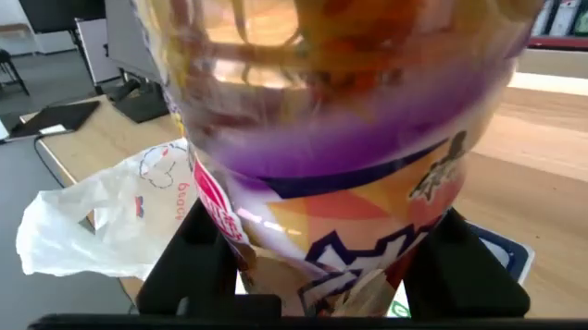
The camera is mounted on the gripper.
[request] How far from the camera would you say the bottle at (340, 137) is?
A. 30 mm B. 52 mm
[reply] B
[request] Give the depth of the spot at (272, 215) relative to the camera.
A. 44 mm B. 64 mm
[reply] B
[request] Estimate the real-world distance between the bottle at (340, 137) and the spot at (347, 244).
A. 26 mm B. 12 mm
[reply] A
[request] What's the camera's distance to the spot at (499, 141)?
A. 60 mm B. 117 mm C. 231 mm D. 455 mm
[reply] D
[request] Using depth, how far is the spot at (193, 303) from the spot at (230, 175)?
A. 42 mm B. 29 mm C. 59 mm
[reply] B
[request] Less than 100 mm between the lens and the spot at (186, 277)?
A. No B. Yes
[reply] B
